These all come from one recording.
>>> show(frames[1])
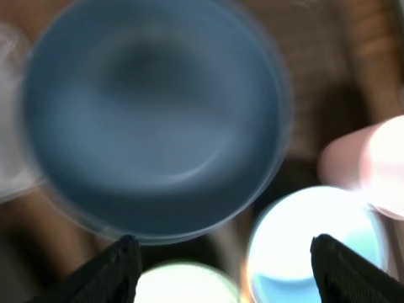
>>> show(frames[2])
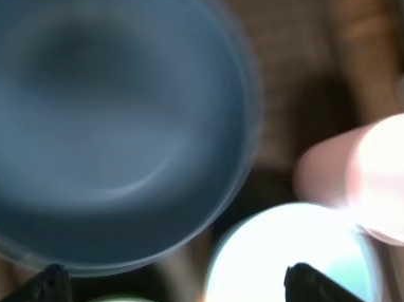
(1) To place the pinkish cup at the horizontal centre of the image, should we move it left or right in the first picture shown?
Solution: Left
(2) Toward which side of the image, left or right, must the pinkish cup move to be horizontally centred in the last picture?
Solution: Left
